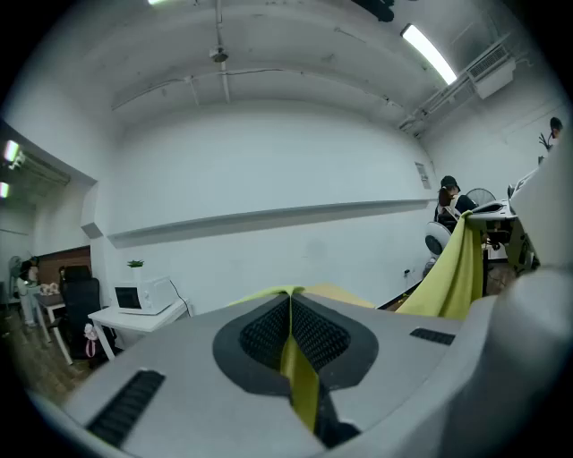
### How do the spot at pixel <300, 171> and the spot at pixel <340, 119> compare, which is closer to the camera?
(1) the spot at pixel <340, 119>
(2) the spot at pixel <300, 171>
(2) the spot at pixel <300, 171>

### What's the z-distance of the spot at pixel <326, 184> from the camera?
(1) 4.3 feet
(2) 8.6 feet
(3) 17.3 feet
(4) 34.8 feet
(1) 4.3 feet

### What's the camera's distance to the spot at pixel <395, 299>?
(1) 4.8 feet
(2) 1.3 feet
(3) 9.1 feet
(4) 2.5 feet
(1) 4.8 feet

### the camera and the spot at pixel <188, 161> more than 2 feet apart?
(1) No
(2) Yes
(2) Yes

